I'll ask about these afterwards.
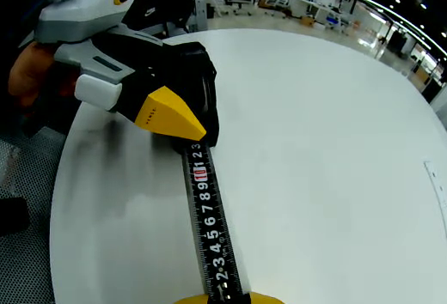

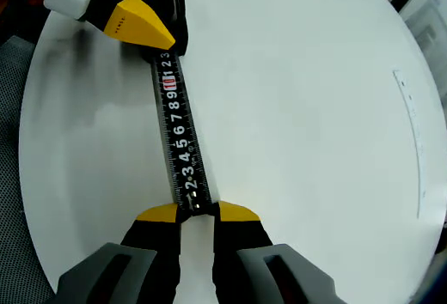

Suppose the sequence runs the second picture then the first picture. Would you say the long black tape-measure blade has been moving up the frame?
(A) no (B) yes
(A)
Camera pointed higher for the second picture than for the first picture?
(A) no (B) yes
(A)
